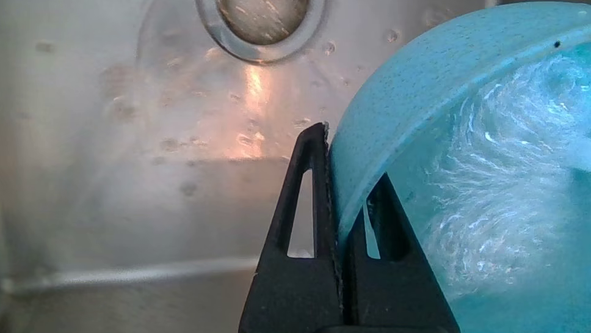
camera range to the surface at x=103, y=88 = 0.319 meters
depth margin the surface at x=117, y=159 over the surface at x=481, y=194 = 0.194 meters
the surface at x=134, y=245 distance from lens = 0.370 meters
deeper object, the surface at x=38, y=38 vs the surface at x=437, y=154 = the surface at x=38, y=38
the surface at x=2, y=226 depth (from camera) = 0.326 meters
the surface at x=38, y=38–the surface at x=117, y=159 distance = 0.109 meters
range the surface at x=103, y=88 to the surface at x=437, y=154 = 0.278 meters
